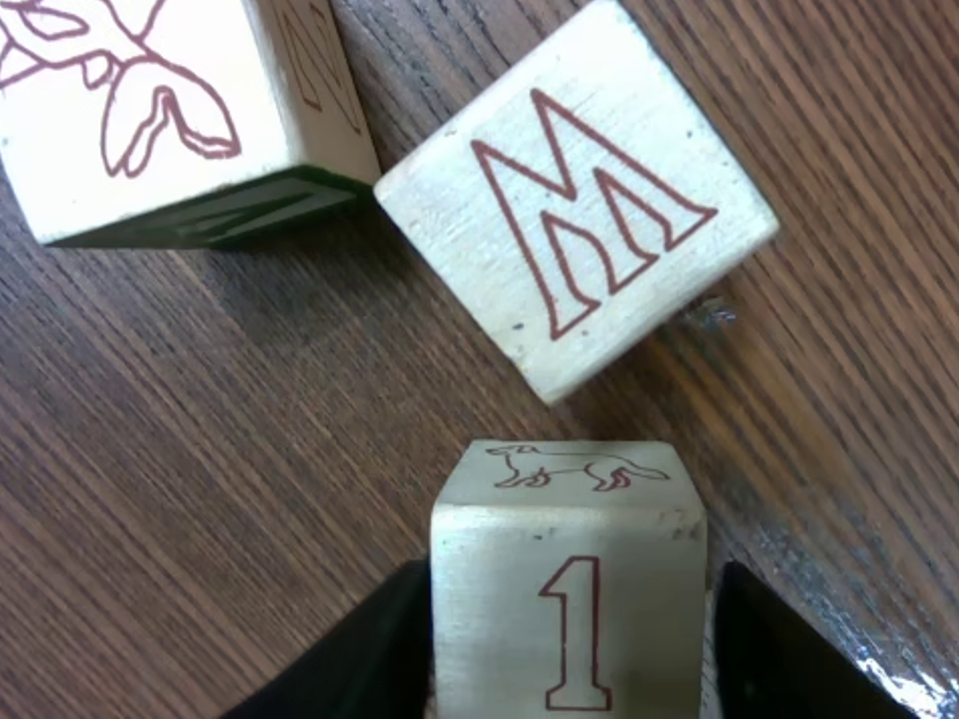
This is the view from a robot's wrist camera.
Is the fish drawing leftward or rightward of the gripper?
Left

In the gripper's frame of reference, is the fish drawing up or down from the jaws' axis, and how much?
0.073m up

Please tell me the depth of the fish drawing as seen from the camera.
0.062m

